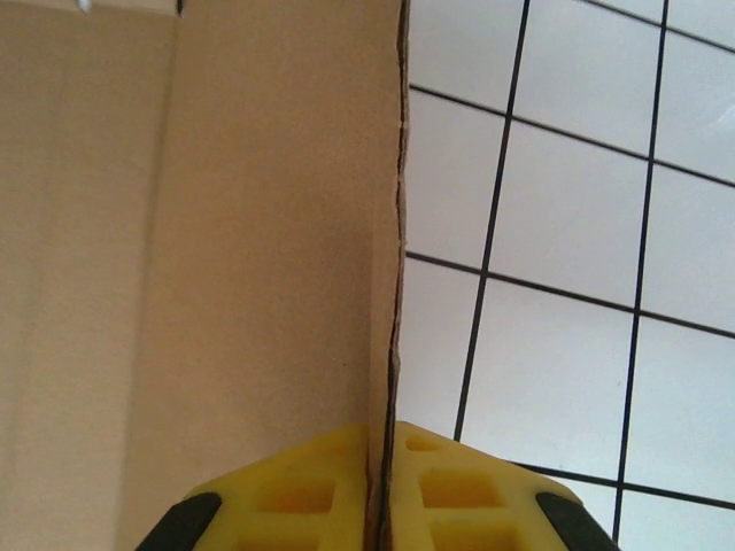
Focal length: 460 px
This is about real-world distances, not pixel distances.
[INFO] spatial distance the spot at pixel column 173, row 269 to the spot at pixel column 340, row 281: 3.3 inches
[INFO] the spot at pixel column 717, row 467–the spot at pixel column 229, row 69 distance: 14.1 inches
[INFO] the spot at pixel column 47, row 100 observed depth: 9.0 inches
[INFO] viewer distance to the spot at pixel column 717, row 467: 10.4 inches
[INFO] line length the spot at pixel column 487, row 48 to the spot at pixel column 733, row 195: 7.5 inches
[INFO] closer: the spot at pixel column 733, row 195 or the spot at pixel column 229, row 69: the spot at pixel column 229, row 69
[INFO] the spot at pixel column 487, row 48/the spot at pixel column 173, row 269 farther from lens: the spot at pixel column 487, row 48
